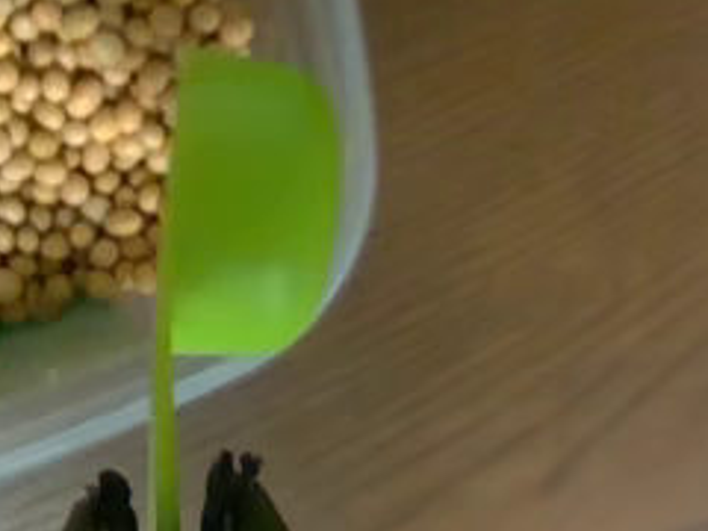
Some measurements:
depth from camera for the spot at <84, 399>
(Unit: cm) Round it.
17 centimeters
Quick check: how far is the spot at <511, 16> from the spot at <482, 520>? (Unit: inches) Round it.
6 inches
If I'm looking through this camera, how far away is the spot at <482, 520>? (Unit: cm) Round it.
32 centimeters
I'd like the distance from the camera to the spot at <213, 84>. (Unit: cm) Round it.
13 centimeters
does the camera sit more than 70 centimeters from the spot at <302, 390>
no
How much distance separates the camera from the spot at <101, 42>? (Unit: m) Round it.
0.17 meters
